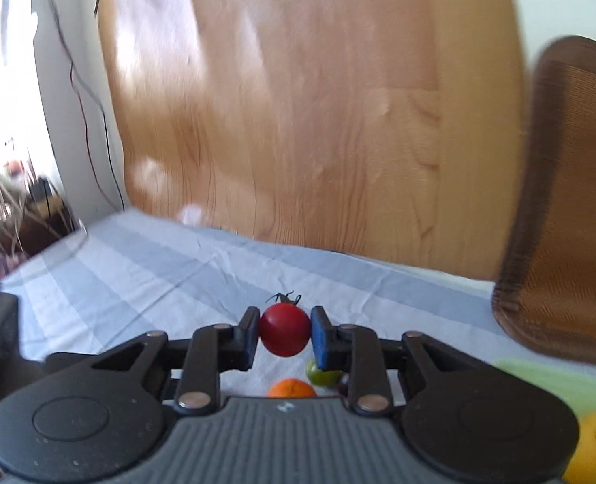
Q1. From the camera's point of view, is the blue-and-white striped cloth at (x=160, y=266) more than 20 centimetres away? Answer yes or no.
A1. yes

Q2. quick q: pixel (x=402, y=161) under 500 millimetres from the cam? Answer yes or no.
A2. yes

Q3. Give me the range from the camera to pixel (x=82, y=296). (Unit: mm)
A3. Around 344 millimetres.

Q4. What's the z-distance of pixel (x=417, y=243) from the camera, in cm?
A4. Roughly 35.8 centimetres from the viewpoint.

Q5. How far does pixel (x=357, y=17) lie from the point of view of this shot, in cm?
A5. Estimated at 25.4 centimetres.

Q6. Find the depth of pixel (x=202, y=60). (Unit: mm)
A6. The depth is 382 millimetres.

